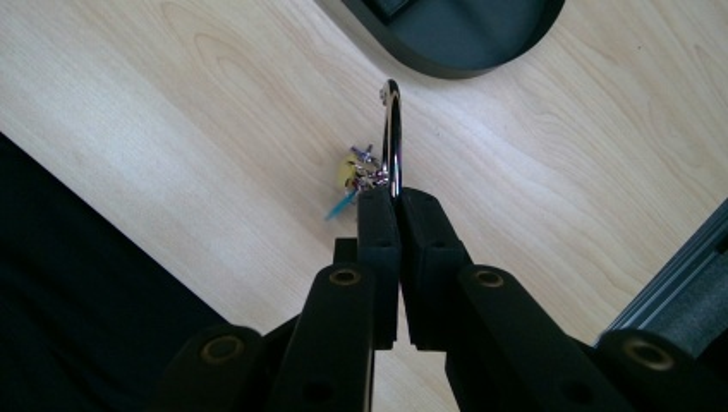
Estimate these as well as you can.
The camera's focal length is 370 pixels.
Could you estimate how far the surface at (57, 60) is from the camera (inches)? about 9.9 in
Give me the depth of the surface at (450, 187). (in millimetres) about 295 mm
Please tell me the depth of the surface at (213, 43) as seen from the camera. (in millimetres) about 263 mm
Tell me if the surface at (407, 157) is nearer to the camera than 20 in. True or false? true
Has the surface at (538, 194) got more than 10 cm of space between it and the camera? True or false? true
